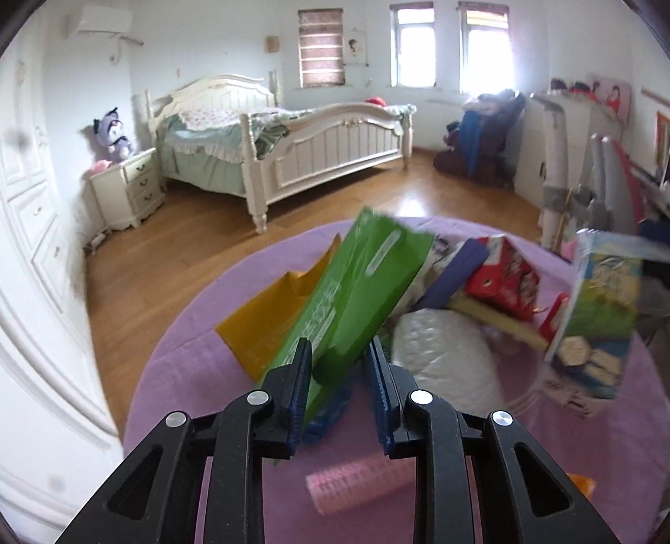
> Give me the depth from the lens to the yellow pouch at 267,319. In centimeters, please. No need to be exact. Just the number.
22
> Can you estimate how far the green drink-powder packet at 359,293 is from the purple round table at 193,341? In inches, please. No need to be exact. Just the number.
7
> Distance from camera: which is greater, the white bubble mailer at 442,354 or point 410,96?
point 410,96
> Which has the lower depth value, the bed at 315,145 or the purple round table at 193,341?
purple round table
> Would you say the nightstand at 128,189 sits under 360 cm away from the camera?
yes
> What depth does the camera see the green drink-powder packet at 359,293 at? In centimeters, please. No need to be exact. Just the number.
11
